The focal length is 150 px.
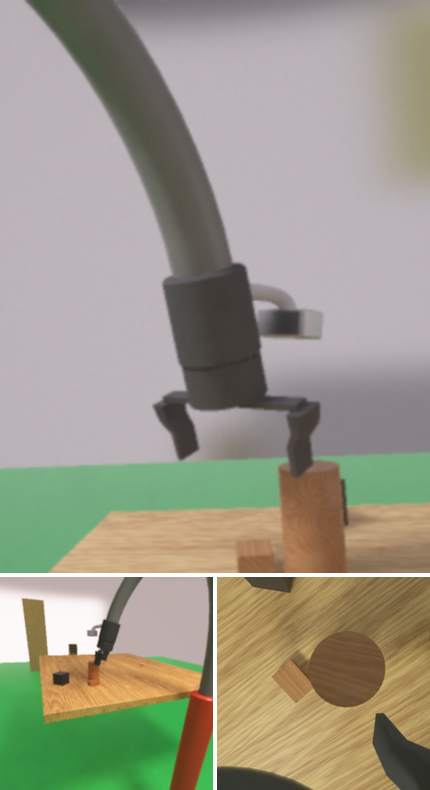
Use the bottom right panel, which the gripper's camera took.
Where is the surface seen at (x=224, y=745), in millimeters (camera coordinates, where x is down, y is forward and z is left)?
(81, 196, 130)

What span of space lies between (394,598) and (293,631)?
0.120 meters

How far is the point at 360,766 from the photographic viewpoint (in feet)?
0.639

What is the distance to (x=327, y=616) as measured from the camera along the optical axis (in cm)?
17.6

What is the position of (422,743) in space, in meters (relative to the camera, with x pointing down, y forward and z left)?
(0.071, 0.190, -0.118)

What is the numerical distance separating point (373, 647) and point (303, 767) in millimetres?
173

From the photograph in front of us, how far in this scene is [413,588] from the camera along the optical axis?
17.2cm

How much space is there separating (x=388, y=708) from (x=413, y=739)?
0.157ft

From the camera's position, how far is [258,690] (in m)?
0.187

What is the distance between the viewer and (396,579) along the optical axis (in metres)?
0.171

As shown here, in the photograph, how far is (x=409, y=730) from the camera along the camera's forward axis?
189 millimetres

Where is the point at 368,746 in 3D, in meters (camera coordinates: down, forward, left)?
(0.077, 0.192, -0.054)

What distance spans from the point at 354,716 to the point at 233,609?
0.638ft

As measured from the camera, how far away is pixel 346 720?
18.9 centimetres

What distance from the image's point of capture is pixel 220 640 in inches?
7.16

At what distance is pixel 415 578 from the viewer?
0.171m
